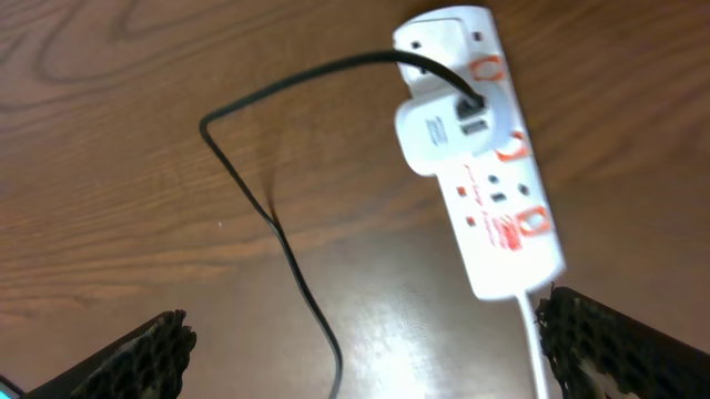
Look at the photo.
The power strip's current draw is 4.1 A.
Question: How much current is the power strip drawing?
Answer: The power strip is drawing 4.1 A.

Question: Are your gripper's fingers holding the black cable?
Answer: No, they aren't.

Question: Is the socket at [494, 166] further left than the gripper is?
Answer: No.

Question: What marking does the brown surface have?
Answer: It has a wood-grain pattern of darker streaks.

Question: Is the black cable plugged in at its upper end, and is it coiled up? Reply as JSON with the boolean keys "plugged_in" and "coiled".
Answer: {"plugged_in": true, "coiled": false}

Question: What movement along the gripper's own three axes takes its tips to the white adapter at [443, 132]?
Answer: Right 5.5 centimetres, up 1.6 centimetres and forward 14.5 centimetres.

